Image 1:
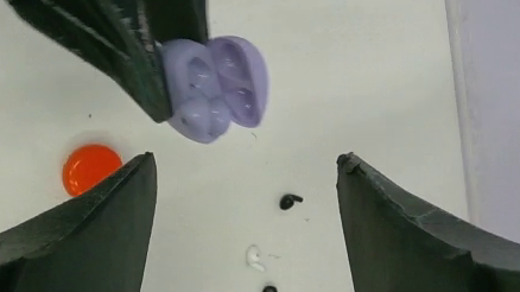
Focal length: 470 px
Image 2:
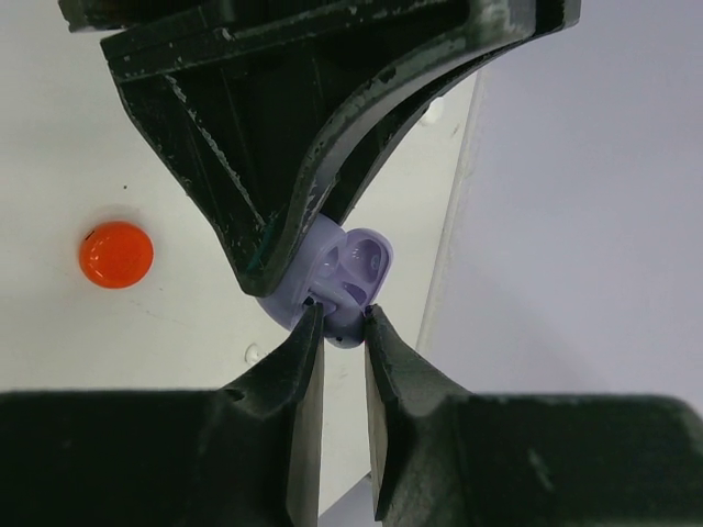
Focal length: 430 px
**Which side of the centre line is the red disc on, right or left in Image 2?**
left

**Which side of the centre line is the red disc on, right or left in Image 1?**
left

